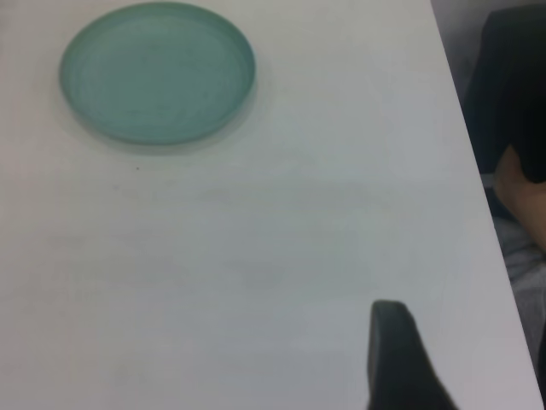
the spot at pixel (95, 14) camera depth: 0.617m
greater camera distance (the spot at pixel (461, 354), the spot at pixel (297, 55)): the spot at pixel (297, 55)
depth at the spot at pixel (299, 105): 0.566m
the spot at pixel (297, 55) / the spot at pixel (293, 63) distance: 0.014m
